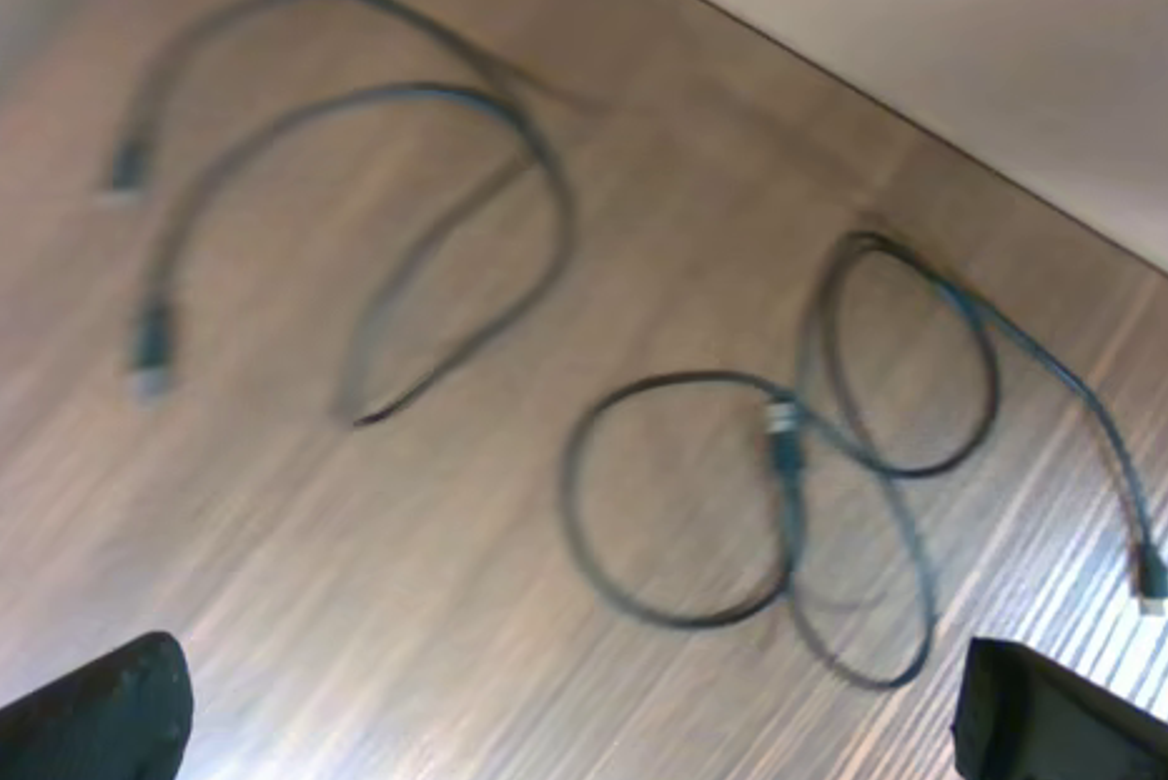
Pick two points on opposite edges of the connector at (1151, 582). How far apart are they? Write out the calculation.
Actual span ≈ 2.9 cm
Endpoints: (1151, 545), (1151, 615)
Span in the image = 615 - 545 = 70 px
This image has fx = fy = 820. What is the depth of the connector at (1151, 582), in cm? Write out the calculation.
Depth = focal length · actual span / span in the image = 820 · 2.9 / 70 = 34.0 cm
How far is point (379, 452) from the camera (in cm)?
36.5
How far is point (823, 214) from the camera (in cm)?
37.1
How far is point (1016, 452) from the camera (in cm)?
34.9
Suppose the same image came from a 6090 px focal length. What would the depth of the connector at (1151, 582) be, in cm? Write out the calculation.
Depth = focal length · actual span / span in the image = 6090 · 2.9 / 70 = 252.3 cm
